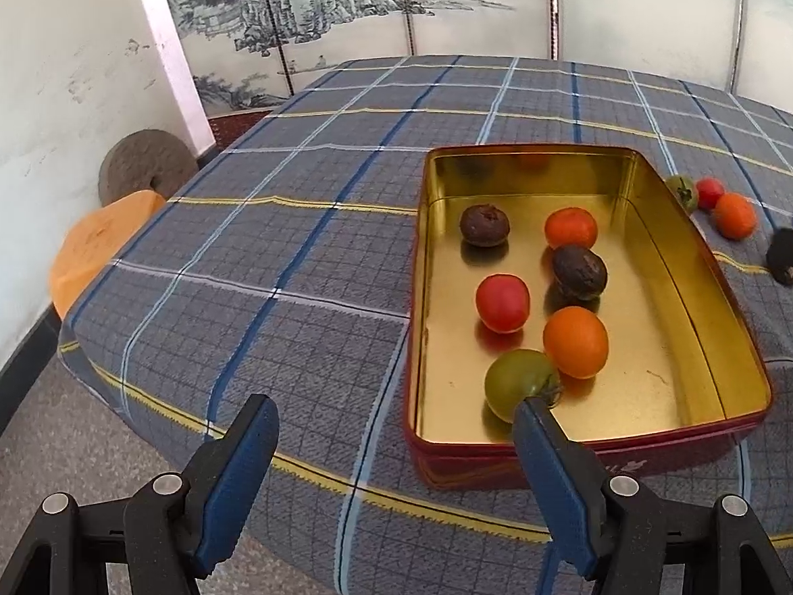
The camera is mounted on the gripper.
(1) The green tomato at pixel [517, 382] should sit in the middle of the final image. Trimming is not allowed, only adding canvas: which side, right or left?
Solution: Right
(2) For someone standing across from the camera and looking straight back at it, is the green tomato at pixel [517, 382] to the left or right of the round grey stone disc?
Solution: Left
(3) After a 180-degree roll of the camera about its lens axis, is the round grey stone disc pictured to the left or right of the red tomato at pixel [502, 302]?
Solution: Right
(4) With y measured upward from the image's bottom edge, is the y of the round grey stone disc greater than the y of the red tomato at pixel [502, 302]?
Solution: Yes
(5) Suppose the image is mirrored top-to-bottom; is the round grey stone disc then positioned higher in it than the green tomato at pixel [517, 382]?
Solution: No
